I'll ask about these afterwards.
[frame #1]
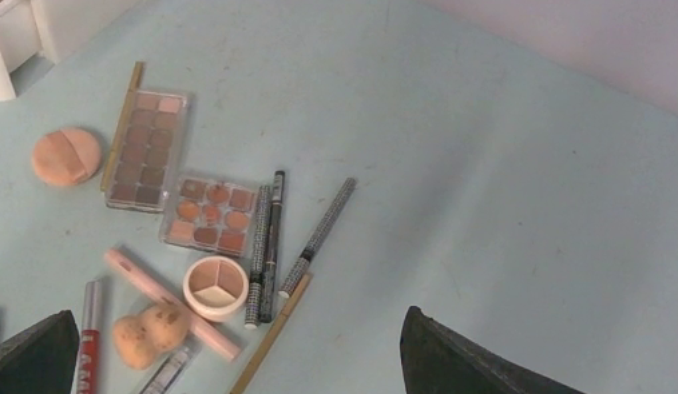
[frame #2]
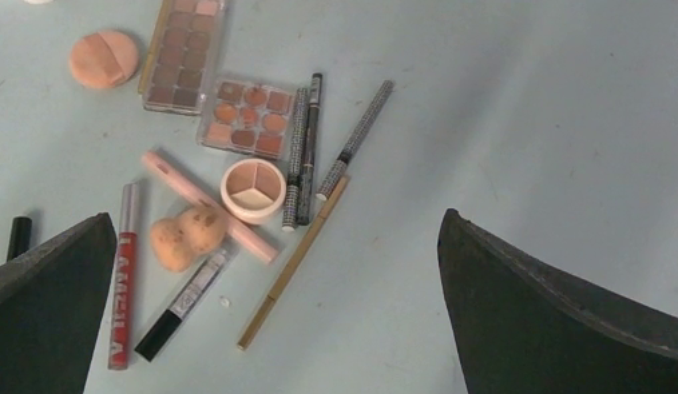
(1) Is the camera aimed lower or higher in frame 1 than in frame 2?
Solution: higher
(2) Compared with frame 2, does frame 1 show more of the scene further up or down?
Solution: up
